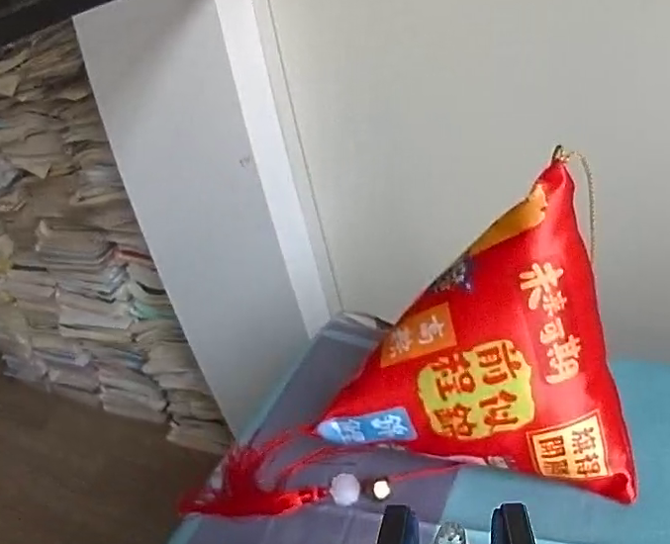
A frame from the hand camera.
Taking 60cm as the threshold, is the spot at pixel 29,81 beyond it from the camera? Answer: yes
